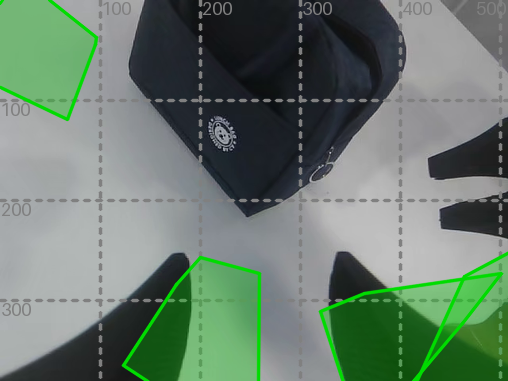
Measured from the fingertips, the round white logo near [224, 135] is 23.5cm away.
